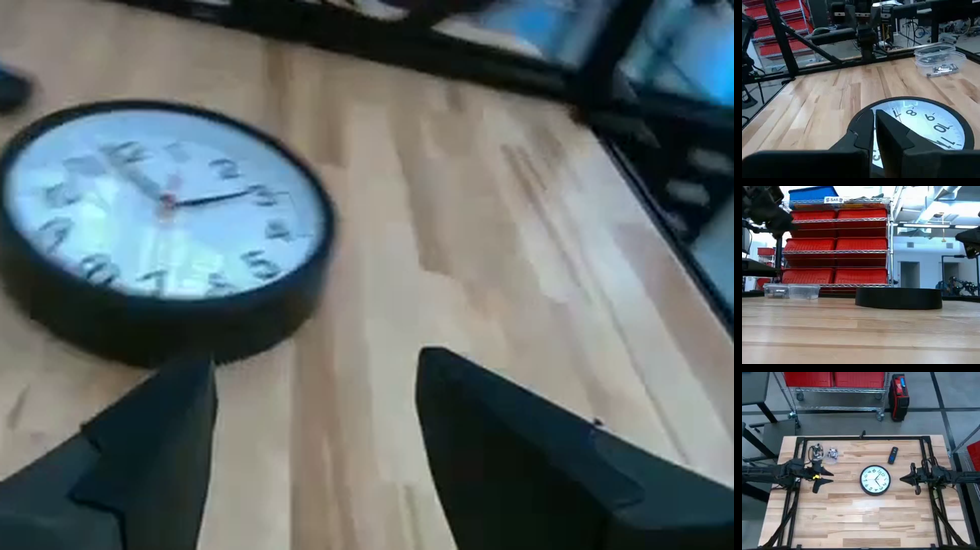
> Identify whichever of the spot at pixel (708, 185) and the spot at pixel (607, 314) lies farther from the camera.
The spot at pixel (708, 185).
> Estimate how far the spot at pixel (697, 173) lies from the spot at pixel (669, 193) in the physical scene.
~0.036 meters.
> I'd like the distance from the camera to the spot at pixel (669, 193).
~0.870 meters.
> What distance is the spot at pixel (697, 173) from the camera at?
~0.857 meters.
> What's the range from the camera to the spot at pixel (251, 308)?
~0.367 meters.
